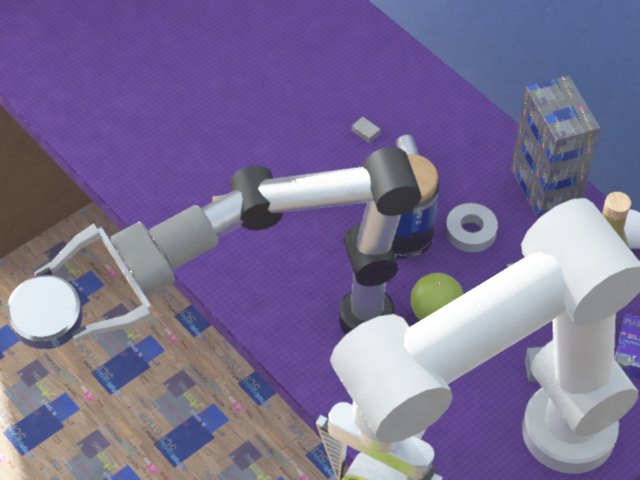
nearer to lens (the spot at pixel (210, 242) / the block seen at (366, 130)): The spot at pixel (210, 242).
further back: the spot at pixel (582, 460) or the spot at pixel (598, 171): The spot at pixel (598, 171).
depth at the box seen at (554, 144): 6.3 feet.
line length the block seen at (366, 130) to the spot at pixel (598, 171): 2.3 feet.
depth at the can seen at (44, 312): 5.6 feet.
